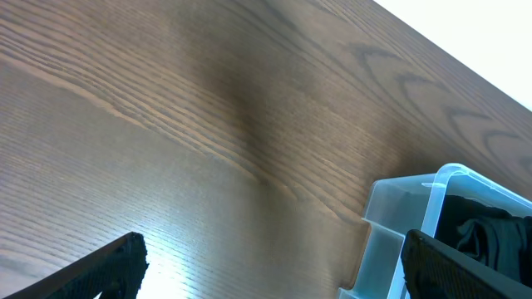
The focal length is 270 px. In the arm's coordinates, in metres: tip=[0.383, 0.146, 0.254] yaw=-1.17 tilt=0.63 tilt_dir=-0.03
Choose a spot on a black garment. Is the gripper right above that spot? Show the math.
Black garment: at (488, 233)
Where the gripper would land: (206, 198)
Gap right in the image ≈ 0.274 m
Gap up in the image ≈ -0.030 m
Image right, in the arm's axes = (cos(yaw), sin(yaw)) = (cos(-1.17), sin(-1.17)) = (0.390, -0.921)
Image up, in the arm's axes = (-sin(yaw), cos(yaw)) = (0.921, 0.390)
Move = gap right × image right + gap up × image up = 0.274 × (0.390, -0.921) + (-0.030) × (0.921, 0.390) = (0.079, -0.264) m
Target = tip + move = (0.383, 0.146) + (0.079, -0.264) = (0.462, -0.118) m
Distance to move = √(0.079² + (-0.264)²) = 0.276 m
Lined up (within 0.02 m)? 0.276 ≥ 0.02, so no
